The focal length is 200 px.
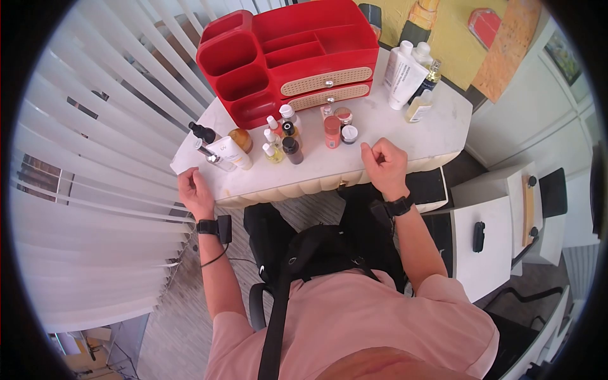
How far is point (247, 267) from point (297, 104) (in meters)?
1.005

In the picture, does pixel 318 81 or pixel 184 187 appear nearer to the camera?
pixel 318 81

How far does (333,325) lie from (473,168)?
1.260 m

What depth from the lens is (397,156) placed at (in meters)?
0.345

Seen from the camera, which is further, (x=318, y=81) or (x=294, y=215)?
(x=294, y=215)

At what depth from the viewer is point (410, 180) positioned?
542 millimetres

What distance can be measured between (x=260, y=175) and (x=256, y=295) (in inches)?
14.34

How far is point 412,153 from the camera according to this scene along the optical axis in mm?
419

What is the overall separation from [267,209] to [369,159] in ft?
1.370

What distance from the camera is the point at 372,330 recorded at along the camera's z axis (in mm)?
205

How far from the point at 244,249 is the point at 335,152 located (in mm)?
908

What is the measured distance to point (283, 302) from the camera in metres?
0.312

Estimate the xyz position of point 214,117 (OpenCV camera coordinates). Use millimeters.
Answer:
(-271, -206, 486)

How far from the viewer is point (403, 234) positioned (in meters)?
0.382

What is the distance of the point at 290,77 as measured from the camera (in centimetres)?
33.9

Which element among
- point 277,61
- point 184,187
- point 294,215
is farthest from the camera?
point 294,215

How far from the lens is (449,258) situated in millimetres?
528

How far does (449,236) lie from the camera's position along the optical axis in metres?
0.543

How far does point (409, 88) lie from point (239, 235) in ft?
3.698

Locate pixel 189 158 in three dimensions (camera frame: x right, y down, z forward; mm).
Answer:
(-336, -86, 468)

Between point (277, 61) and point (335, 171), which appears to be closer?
point (277, 61)

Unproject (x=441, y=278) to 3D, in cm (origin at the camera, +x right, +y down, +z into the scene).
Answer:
(27.6, 18.7, 30.3)

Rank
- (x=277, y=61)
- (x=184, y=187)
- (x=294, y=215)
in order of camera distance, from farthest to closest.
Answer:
(x=294, y=215)
(x=184, y=187)
(x=277, y=61)
